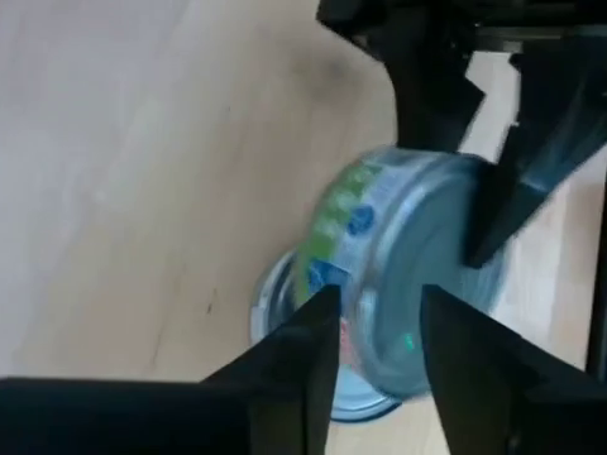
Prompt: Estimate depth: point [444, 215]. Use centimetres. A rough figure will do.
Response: ~13 centimetres.

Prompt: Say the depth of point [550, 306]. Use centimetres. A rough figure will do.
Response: ~26 centimetres.

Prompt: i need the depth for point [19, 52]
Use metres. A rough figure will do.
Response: ~0.17 metres.

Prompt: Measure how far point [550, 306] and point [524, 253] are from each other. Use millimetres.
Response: ~43 millimetres.

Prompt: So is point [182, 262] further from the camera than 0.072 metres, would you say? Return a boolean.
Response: True

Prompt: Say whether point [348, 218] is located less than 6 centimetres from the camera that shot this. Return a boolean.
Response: False

